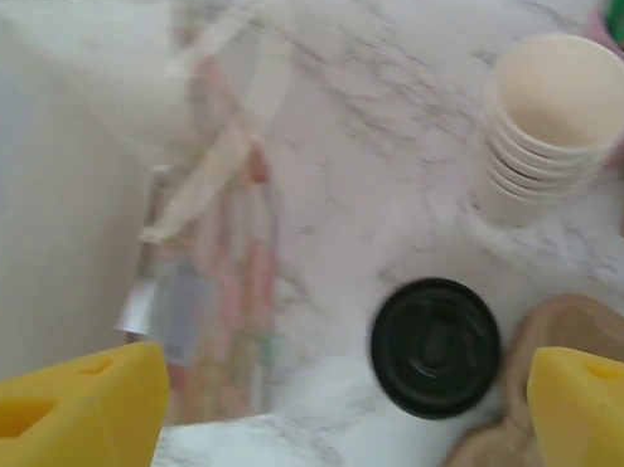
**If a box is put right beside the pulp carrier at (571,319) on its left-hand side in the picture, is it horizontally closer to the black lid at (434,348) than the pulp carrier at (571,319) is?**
yes

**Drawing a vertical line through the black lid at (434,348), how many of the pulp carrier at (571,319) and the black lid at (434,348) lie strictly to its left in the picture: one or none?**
none

